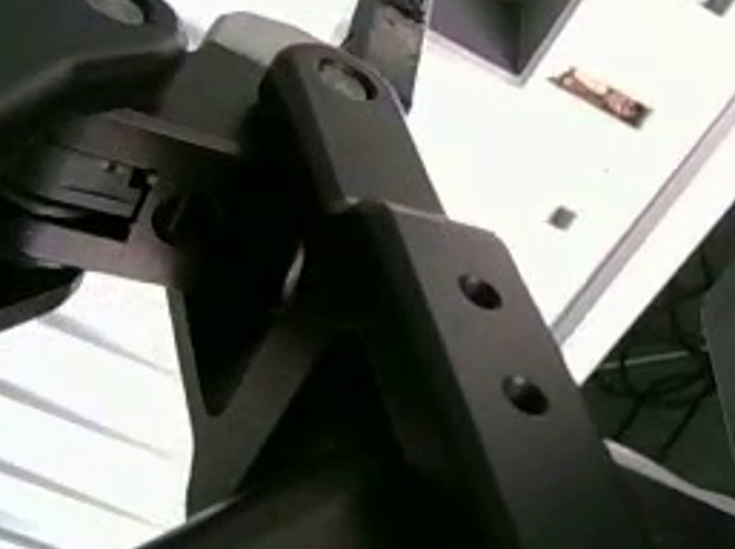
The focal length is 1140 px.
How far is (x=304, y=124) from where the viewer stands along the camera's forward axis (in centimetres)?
10.6

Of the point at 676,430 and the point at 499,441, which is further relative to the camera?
the point at 676,430

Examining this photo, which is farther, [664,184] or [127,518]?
[127,518]

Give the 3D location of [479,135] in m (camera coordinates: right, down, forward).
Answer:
(0.032, -0.039, 0.326)

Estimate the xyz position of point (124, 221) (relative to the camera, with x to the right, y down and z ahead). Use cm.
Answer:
(-2.2, -0.5, 10.8)

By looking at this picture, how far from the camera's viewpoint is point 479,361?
8.5cm

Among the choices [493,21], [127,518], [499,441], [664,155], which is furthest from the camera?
[127,518]

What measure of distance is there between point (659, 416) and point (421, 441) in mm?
1432

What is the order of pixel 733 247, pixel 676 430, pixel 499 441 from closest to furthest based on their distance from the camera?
pixel 499 441, pixel 733 247, pixel 676 430

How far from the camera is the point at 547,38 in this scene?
9.99 inches

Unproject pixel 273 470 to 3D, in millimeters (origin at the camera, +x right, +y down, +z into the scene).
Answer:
(-8, 17, 102)

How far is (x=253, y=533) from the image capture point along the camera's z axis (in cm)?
7.5

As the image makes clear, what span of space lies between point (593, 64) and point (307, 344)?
0.23 m

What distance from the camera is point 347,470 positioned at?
8.3 cm

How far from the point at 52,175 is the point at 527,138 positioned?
0.769 ft

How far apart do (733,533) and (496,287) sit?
0.097ft

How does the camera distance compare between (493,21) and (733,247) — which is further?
(733,247)

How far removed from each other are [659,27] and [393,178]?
0.22 m

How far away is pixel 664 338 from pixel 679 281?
89mm

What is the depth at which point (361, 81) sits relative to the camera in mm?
120

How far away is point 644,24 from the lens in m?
0.30

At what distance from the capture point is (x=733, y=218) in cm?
125.5

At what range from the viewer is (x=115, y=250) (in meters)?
0.11
